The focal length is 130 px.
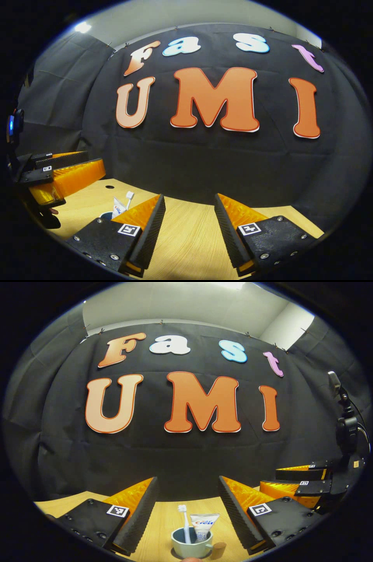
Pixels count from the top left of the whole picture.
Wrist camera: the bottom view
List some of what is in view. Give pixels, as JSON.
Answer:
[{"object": "toothpaste", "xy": [203, 526]}, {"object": "pale wooden desktop", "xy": [167, 523]}, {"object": "cup", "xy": [190, 547]}, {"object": "wooden handle", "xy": [218, 549]}, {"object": "dark round coaster", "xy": [174, 554]}, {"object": "toothbrush", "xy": [186, 531]}]

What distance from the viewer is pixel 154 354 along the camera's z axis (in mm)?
563

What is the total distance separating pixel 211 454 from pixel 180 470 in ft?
0.52

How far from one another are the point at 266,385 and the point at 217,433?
1.614ft

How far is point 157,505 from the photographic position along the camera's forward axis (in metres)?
0.47

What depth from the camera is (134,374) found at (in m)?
0.53

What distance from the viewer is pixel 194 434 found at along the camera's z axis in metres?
0.53

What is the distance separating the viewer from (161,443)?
50.5cm

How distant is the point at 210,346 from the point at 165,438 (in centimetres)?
65.8

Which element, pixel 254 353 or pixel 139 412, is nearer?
pixel 139 412

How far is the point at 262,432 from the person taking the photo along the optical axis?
583 mm

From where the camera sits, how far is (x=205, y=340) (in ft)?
2.05

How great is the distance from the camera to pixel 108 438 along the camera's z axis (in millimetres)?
471

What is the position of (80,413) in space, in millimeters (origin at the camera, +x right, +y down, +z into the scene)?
(-551, -55, 471)

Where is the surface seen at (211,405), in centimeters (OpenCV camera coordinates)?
(11.4, -8.4, 55.4)

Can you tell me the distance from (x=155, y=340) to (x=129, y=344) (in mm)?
159
